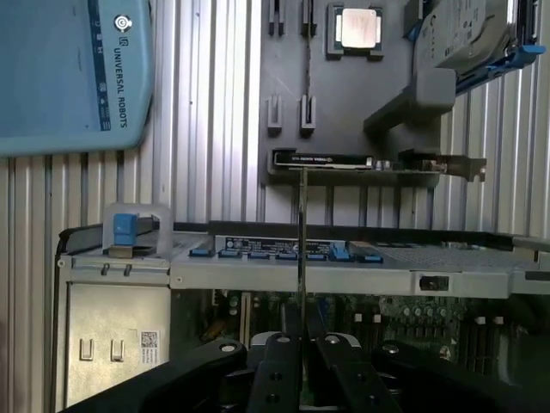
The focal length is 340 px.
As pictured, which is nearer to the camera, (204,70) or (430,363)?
(430,363)

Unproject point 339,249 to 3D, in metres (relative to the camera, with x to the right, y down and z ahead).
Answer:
(0.051, 0.030, 0.262)

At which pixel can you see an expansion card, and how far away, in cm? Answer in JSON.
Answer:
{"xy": [344, 162], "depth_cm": 30.8}

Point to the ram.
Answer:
(308,231)

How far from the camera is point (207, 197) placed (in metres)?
0.385

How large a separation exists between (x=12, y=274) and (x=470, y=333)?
0.523 m

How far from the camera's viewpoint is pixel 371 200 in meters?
0.394

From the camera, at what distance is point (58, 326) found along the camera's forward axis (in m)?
0.219

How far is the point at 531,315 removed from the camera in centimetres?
33.7

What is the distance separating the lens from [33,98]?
1.132ft

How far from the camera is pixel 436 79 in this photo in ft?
0.798

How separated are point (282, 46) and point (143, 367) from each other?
0.337 metres

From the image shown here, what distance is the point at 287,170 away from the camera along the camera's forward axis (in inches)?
13.29

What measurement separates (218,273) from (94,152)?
0.255 metres

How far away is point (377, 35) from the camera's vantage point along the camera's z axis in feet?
1.200

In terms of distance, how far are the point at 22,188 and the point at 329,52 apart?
0.374m

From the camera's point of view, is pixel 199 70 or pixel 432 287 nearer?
pixel 432 287

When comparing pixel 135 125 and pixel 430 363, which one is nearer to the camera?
pixel 430 363

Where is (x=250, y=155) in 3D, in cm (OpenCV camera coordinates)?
(-2.7, -6.3, 38.6)
